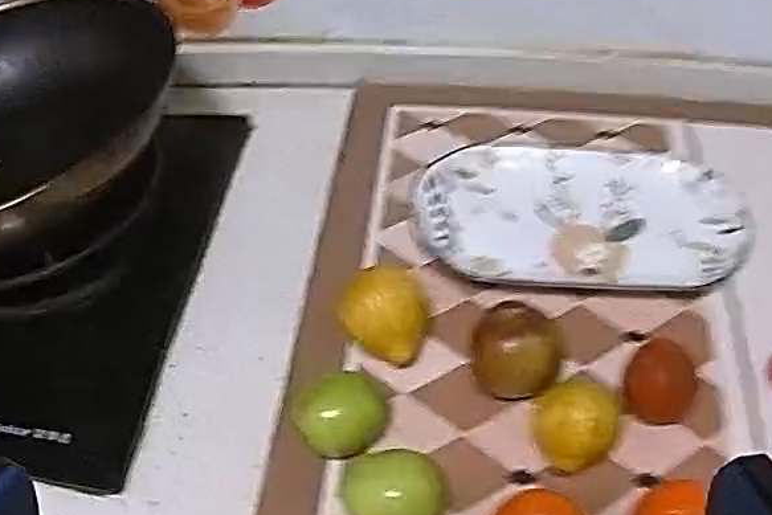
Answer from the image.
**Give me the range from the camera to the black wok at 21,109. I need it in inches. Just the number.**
27.1

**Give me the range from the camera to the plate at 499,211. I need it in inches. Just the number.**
26.0

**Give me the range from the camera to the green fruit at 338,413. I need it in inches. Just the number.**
19.3

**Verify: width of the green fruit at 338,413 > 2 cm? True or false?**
true

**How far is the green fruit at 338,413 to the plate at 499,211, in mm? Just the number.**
246

